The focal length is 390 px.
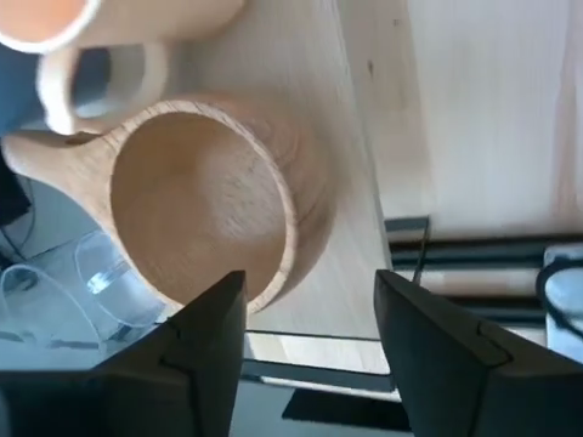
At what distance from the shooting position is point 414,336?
82 mm

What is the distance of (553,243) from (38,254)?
2.457 m

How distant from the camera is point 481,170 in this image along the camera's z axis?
297 mm

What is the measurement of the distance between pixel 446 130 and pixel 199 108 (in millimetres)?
221

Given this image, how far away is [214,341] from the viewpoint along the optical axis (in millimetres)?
70

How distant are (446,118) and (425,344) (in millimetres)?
252

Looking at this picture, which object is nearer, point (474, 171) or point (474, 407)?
point (474, 407)

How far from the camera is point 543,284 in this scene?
0.286m

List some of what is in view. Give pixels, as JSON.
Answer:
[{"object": "tan handled mug", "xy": [207, 200]}]

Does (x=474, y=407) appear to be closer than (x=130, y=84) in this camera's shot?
Yes

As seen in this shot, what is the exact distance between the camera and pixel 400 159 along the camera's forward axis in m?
0.317

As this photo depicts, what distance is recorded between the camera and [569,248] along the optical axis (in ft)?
0.898

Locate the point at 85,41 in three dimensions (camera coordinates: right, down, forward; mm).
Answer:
(-64, -55, 119)

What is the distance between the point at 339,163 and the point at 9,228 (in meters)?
2.571

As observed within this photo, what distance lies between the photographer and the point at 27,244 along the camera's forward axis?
2143 millimetres

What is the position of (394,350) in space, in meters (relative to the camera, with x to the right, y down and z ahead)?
(0.024, 0.031, 0.093)

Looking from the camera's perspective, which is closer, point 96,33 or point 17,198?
point 96,33

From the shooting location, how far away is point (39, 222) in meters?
2.018
